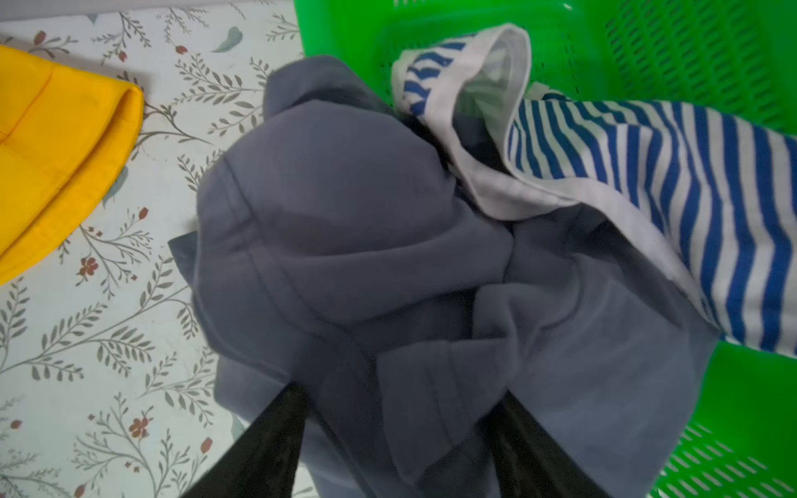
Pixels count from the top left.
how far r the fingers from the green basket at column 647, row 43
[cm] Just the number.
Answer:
28.5
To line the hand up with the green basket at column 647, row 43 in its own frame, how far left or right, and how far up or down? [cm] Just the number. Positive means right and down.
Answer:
18.3, -12.0
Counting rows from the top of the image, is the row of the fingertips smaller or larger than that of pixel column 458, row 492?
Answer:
smaller
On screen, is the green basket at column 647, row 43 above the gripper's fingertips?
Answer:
yes
